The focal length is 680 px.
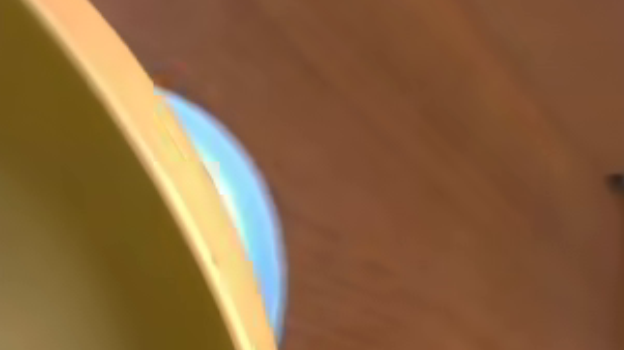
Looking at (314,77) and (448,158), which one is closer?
(314,77)

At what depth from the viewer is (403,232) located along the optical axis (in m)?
0.483

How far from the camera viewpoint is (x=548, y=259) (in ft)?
2.138

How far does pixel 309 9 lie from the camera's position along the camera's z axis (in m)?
0.430

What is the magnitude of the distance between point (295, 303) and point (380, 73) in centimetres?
17.8

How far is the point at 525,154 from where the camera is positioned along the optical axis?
0.636 metres

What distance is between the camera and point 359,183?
0.450 metres

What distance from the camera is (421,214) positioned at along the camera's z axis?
0.500 meters

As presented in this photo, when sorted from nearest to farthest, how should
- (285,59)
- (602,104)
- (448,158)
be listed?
(285,59) → (448,158) → (602,104)

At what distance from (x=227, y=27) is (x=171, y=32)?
0.039 meters

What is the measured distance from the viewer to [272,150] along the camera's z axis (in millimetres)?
393

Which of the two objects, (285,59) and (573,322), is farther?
(573,322)

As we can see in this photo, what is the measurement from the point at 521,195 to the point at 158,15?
1.312 feet

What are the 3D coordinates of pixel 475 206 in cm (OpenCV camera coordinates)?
(13.4, 2.6, 56.0)

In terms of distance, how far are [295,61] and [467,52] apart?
21.0 cm

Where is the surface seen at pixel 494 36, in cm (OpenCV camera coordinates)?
(16.1, -12.3, 61.0)

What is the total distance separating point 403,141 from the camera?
0.493 m

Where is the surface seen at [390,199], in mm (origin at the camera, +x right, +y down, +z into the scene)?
(54, 18, 474)

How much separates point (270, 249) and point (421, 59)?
0.236 metres

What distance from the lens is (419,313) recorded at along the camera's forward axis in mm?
489

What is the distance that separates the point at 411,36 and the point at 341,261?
0.187 metres

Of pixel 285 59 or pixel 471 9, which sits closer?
pixel 285 59

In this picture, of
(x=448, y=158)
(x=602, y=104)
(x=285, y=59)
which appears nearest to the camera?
(x=285, y=59)
